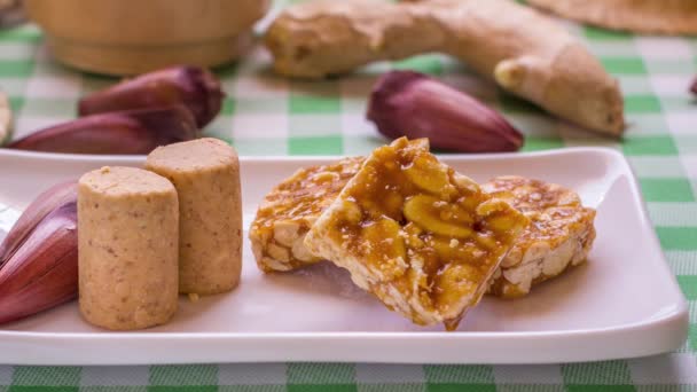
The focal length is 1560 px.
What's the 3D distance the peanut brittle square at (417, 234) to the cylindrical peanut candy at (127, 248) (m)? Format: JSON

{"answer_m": 0.072}

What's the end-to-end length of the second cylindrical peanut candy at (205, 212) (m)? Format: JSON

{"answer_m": 0.040}

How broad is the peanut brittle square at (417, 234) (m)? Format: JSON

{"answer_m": 0.044}

